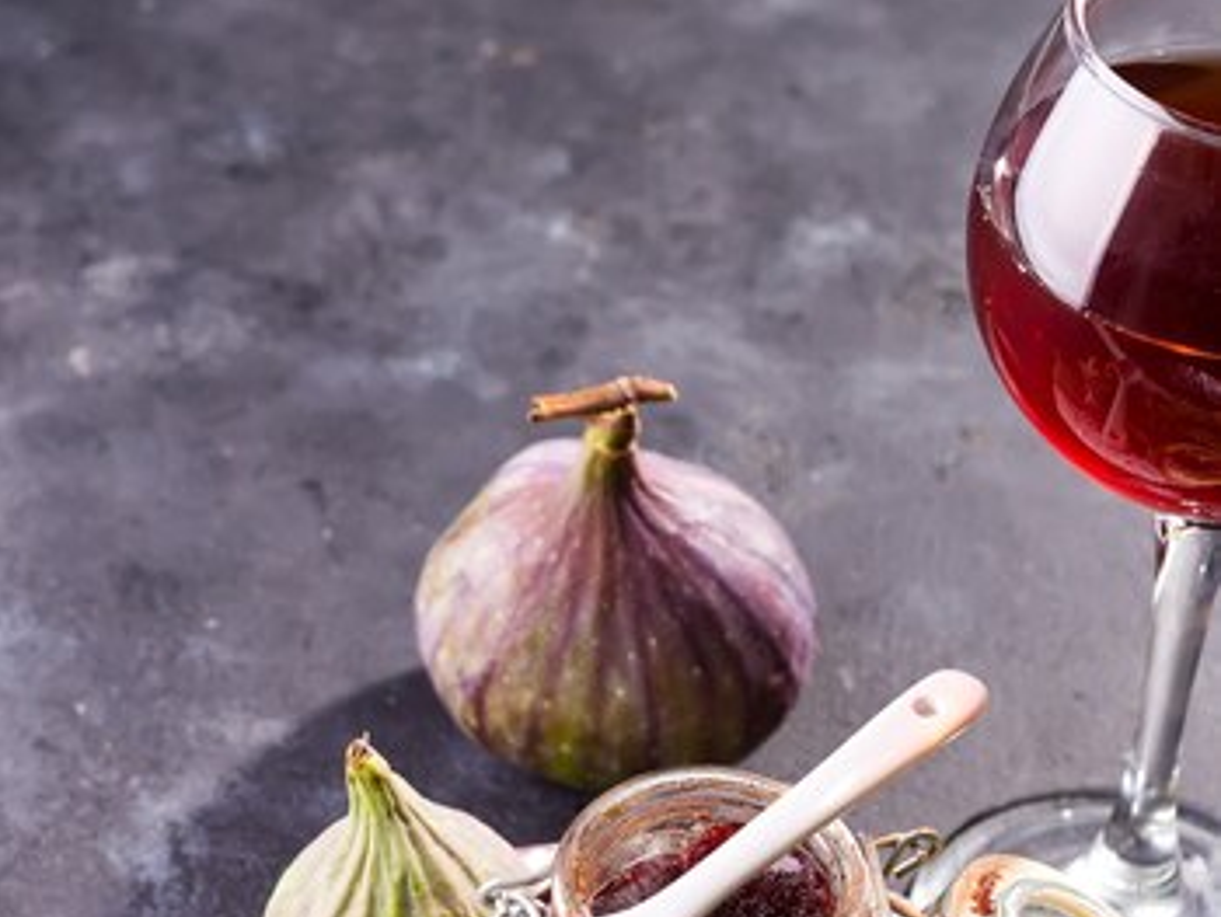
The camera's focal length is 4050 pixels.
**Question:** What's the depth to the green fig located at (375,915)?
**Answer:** 670 mm

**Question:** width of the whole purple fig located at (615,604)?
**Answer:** 71 mm

